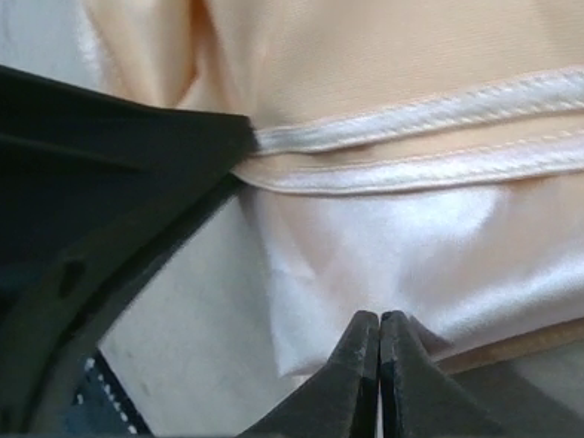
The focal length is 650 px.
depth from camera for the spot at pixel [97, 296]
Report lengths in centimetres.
I'd estimate 15.7 cm.
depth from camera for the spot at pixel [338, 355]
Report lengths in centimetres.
I'd estimate 11.1 cm.
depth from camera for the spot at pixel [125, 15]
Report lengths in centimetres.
I'd estimate 19.9 cm.
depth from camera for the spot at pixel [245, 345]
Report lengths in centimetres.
I'd estimate 22.7 cm.
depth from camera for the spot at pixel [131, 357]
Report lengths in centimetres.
I'd estimate 31.5 cm.
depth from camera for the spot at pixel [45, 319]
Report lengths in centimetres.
I'd estimate 13.4 cm.
